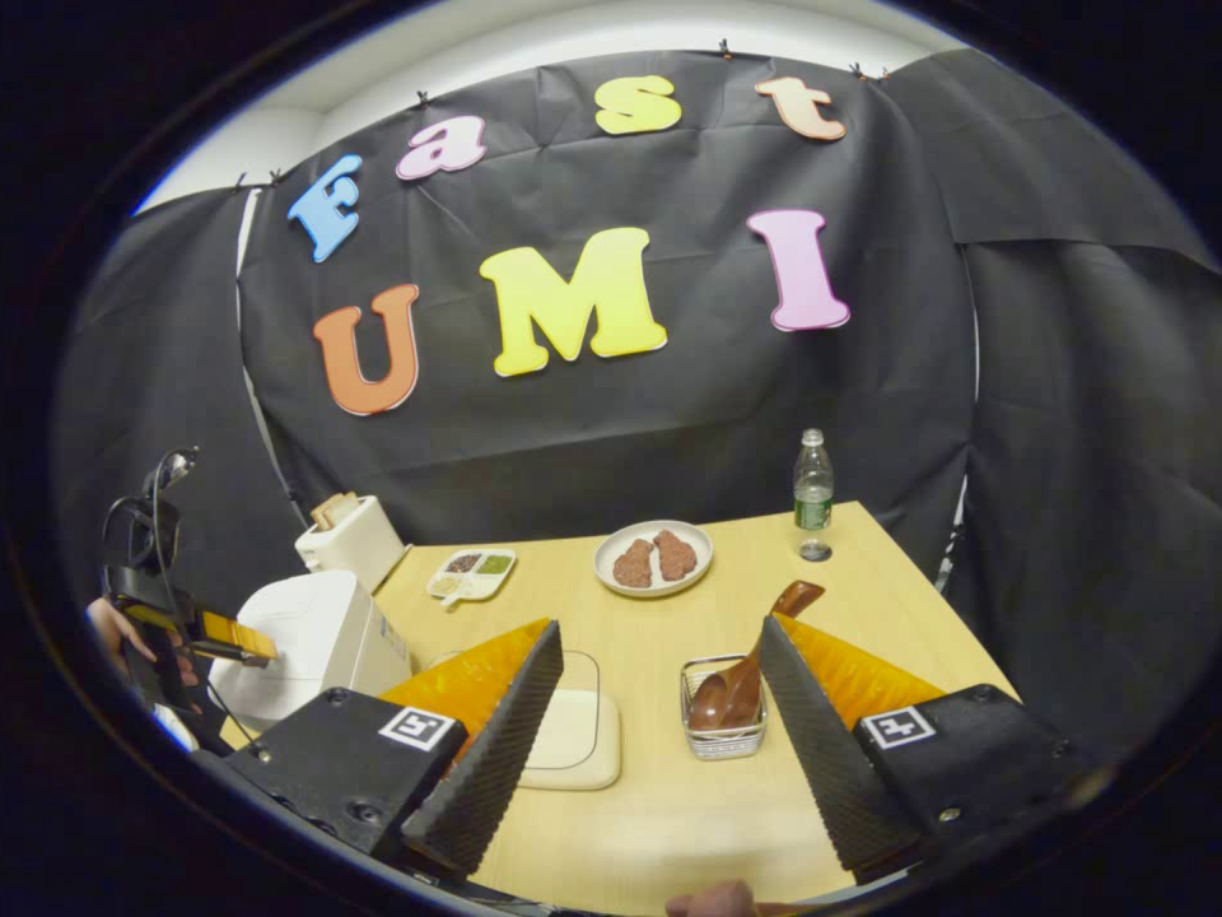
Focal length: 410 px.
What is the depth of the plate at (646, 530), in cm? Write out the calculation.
Real size ≈ 19.8 cm
Opposite edges: (593, 563), (711, 555)
Apparent size = sqrt((711 - 593)^2 + (563 - 555)^2) = 118 px
Depth = focal length * real size / apparent size = 410 * 19.8 / 118 = 68.8 cm
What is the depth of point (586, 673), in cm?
44.2
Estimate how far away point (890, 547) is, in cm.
58.7
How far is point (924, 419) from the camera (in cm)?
80.6
